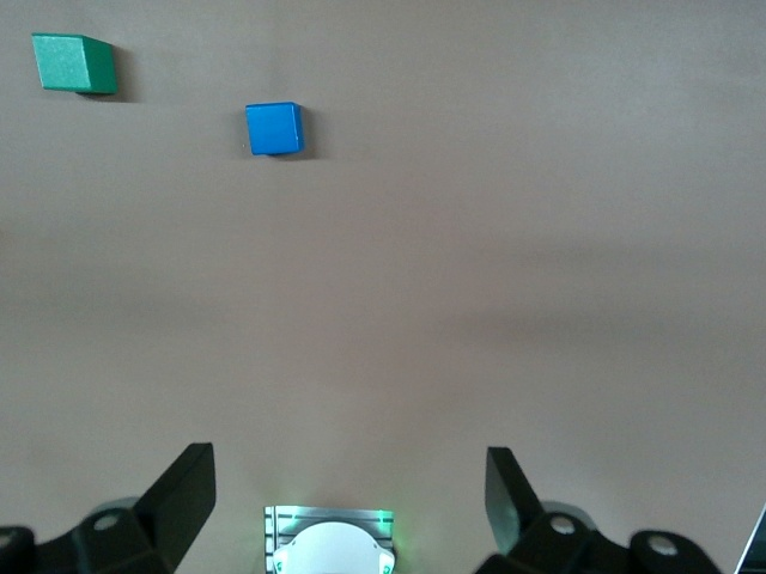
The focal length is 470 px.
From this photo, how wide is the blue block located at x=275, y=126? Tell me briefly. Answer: Edge to edge, the blue block located at x=275, y=126 spans 5.5 cm.
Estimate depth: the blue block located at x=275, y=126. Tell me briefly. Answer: The distance from the camera to the blue block located at x=275, y=126 is 47.7 cm.
